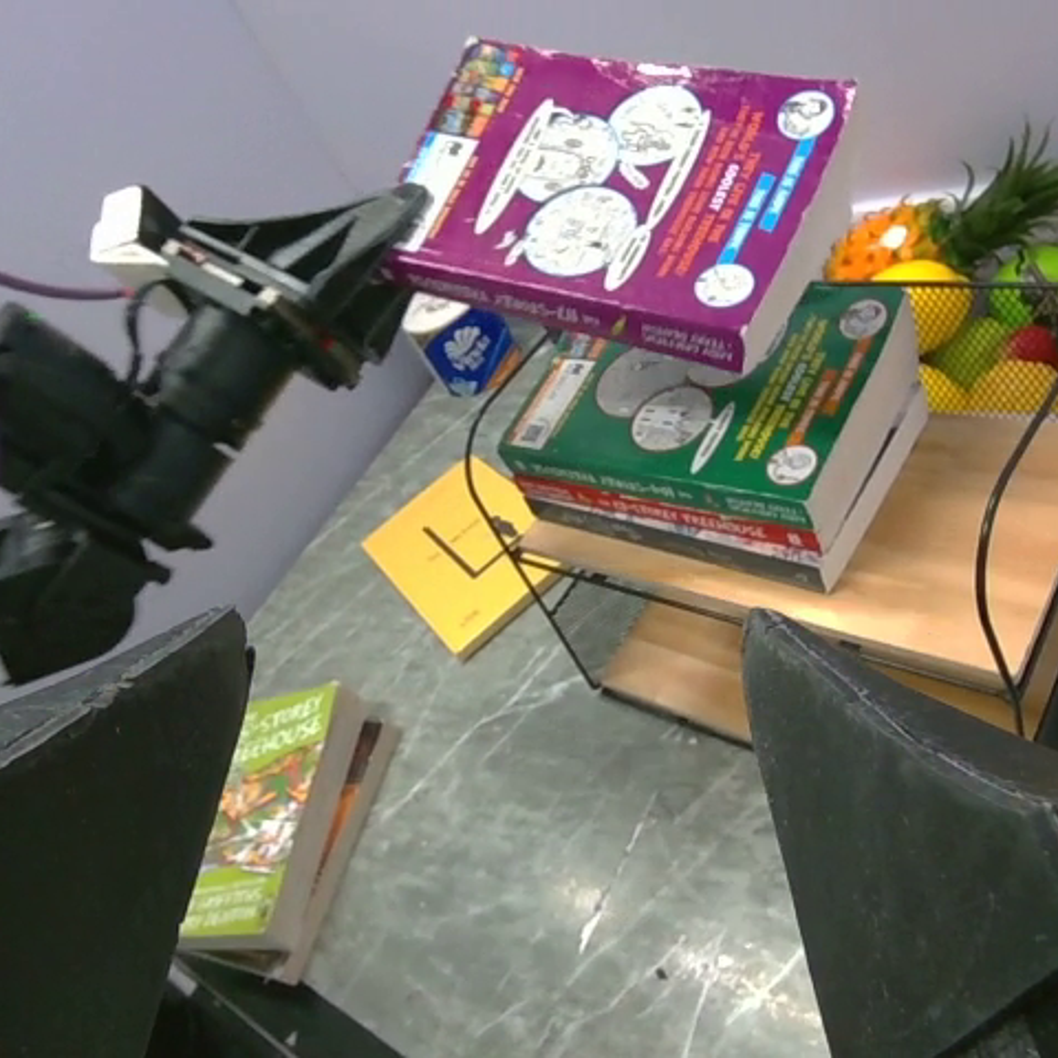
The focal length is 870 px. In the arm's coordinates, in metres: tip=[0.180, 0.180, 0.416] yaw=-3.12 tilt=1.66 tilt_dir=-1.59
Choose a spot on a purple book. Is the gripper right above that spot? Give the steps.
Purple book: pixel (640, 203)
Going straight down, the gripper lands: below the picture
Error right in the picture ≈ 0.030 m
Error up in the picture ≈ 0.269 m
Picture right, in the arm's axes = (cos(yaw), sin(yaw)) = (cos(-3.12), sin(-3.12)) = (-1.000, -0.022)
Picture up, in the arm's axes = (-sin(yaw), cos(yaw)) = (0.022, -1.000)
Move = error right × picture right + error up × picture up = 0.030 × (-1.000, -0.022) + 0.269 × (0.022, -1.000) = (-0.024, -0.270) m
Goal = tip + move = (0.180, 0.180) + (-0.024, -0.270) = (0.156, -0.090) m
Length of the move = √((-0.024)² + (-0.270)²) = 0.271 m
Lined up (within 0.02 m)? 0.271 ≥ 0.02, so no
